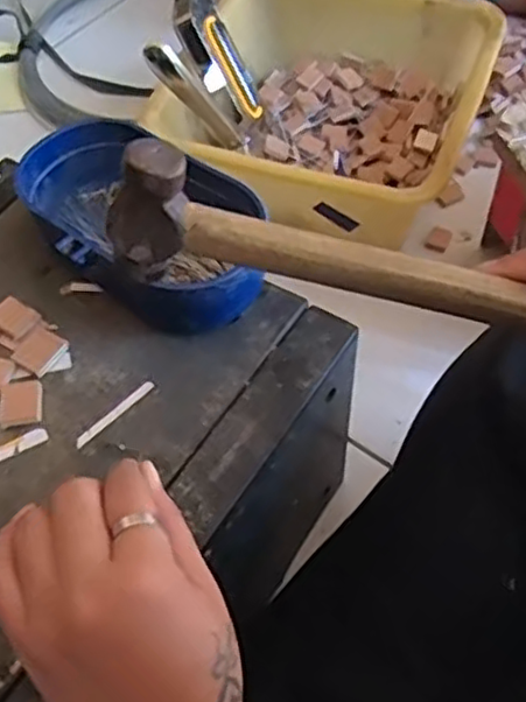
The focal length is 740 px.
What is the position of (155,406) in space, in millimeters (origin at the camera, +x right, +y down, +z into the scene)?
(-56, 29, 388)

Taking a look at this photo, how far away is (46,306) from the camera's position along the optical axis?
42.7cm

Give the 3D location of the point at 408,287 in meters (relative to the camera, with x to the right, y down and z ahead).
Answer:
(0.049, -0.022, 0.252)

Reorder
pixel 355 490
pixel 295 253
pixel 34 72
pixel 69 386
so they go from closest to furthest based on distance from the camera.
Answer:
pixel 295 253 < pixel 69 386 < pixel 355 490 < pixel 34 72

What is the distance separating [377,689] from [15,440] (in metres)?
0.24

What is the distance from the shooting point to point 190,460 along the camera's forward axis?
369 millimetres

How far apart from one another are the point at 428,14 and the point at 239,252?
22.61 inches

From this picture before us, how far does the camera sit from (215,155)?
602mm

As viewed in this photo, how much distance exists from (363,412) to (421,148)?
0.28 meters

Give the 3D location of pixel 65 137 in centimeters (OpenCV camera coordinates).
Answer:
(-11.7, -12.7, 44.5)

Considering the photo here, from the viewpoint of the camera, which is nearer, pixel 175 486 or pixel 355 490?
pixel 175 486

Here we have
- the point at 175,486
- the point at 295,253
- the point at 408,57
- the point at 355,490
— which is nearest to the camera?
the point at 295,253

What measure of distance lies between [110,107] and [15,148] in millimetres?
113

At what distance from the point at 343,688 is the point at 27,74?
30.17 inches

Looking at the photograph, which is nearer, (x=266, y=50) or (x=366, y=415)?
(x=366, y=415)

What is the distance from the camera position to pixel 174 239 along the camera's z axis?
0.24 m

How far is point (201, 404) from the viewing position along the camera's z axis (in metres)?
0.39

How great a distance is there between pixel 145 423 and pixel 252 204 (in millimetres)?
129

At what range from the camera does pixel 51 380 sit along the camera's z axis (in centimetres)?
40.1

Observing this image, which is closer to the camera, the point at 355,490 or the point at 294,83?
the point at 355,490

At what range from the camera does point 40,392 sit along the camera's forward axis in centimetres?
39.4

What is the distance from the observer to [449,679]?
0.41 m

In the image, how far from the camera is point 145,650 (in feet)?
0.83
